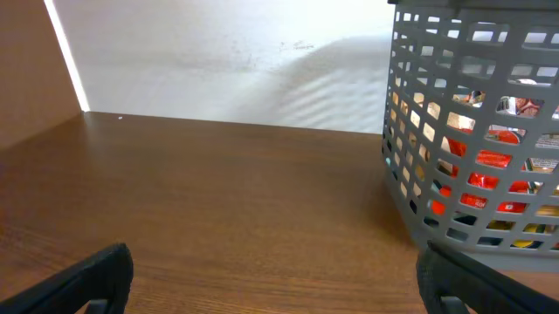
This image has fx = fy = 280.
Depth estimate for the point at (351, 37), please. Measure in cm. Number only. 53.3
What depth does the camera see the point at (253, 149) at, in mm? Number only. 538
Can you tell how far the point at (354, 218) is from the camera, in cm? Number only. 37.4
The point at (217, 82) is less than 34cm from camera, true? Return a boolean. false
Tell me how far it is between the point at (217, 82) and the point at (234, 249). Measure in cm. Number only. 40.5
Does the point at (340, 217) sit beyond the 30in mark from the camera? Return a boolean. false
